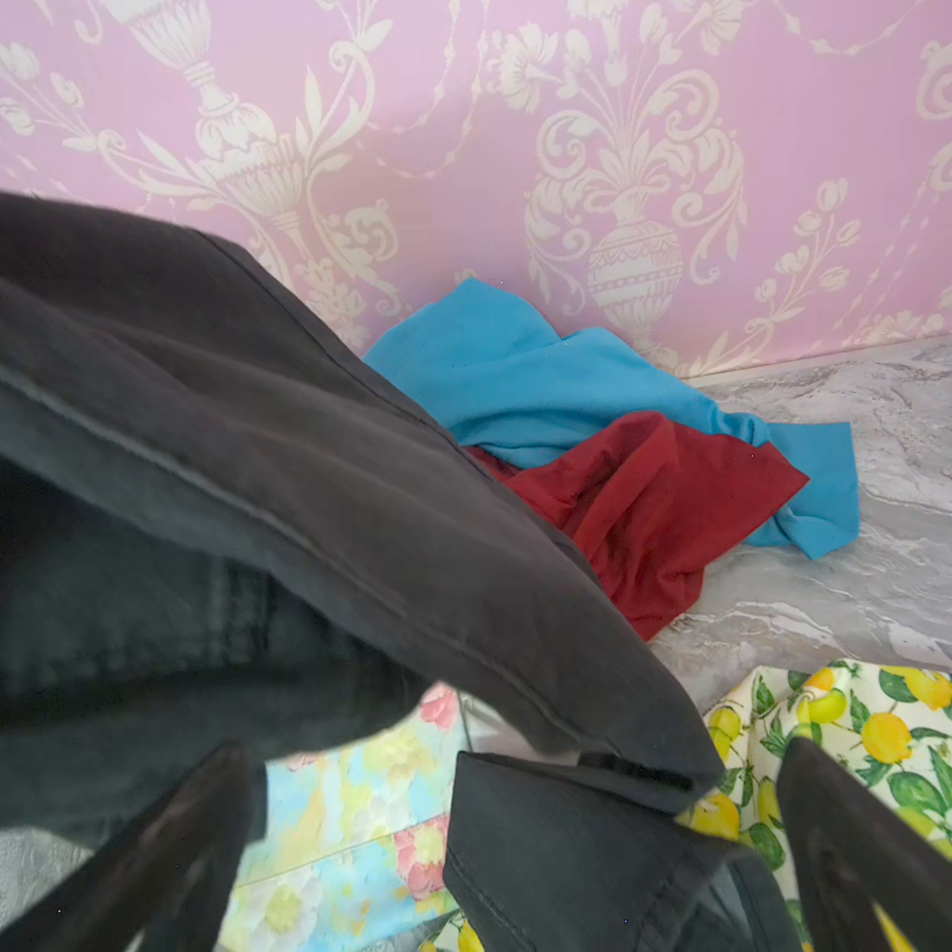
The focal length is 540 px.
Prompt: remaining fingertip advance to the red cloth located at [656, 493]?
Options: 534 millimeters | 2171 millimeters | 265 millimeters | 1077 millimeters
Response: 265 millimeters

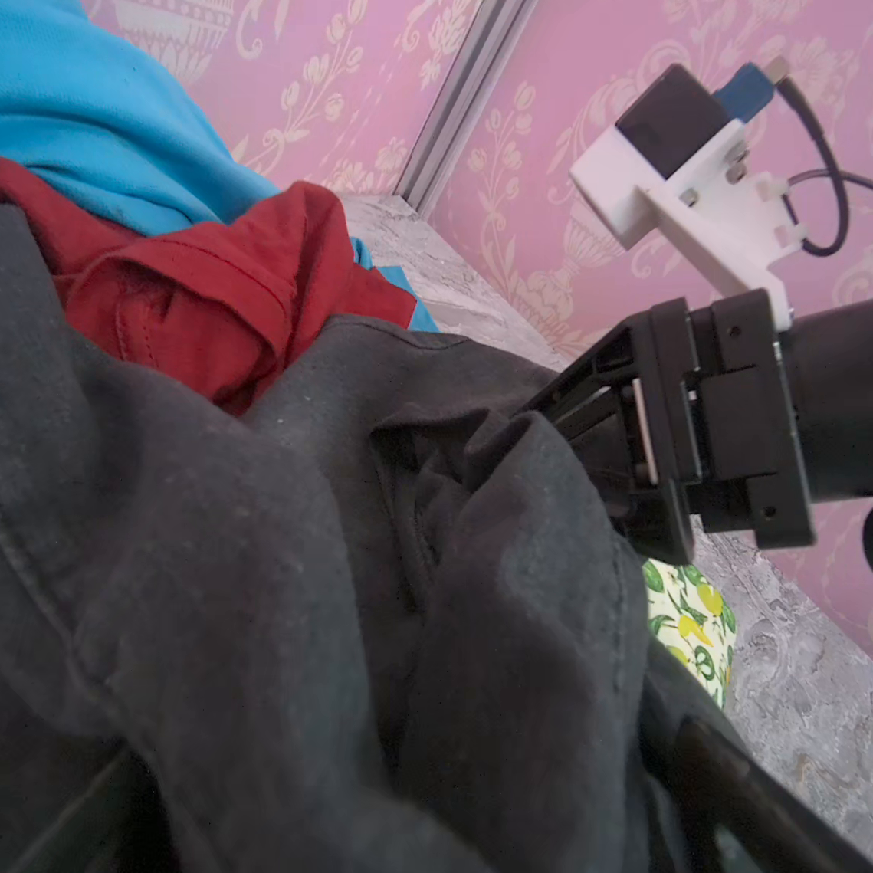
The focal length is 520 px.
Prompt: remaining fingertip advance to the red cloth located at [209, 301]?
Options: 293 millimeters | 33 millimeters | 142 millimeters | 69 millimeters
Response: 142 millimeters

